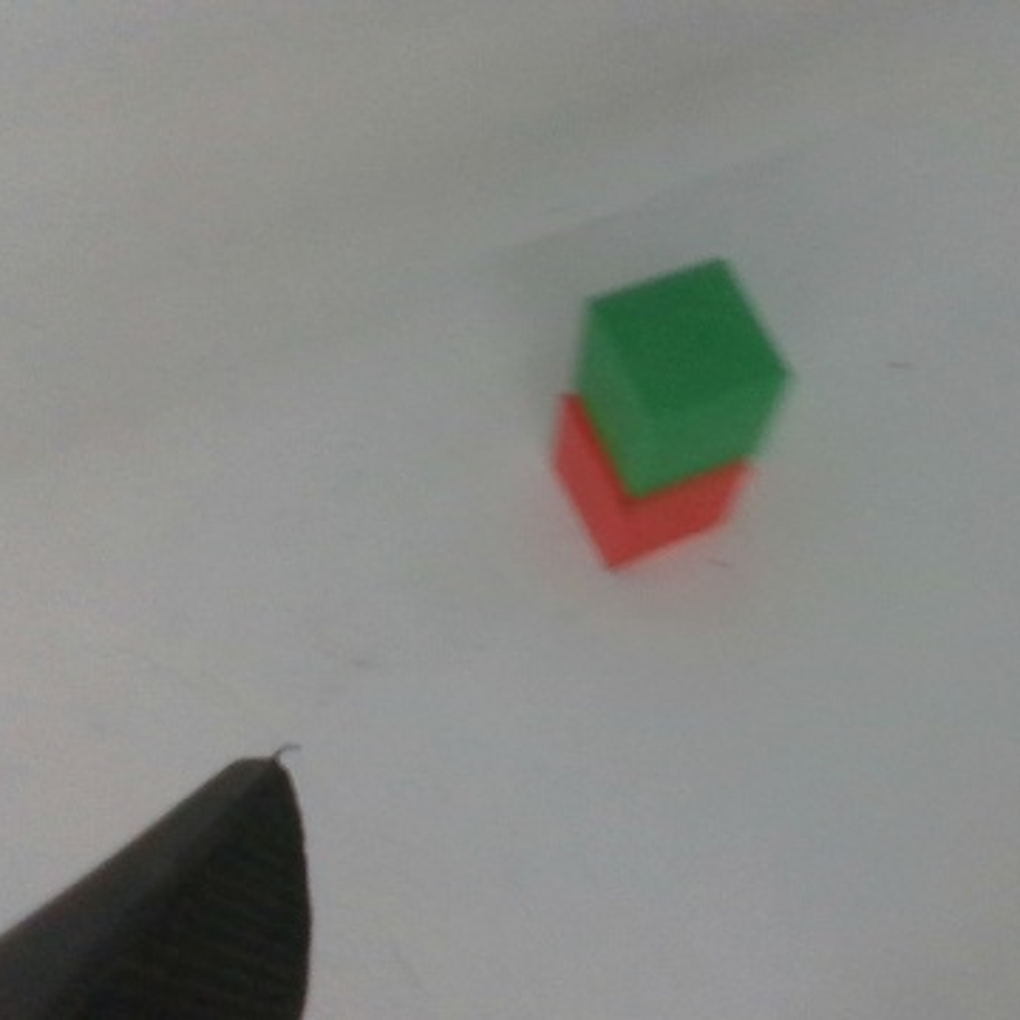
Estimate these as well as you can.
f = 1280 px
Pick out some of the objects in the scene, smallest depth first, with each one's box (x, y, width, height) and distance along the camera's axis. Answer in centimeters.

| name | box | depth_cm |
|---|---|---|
| green cube | [575, 261, 213, 235] | 38.6 |
| red cube | [555, 394, 193, 176] | 43.7 |

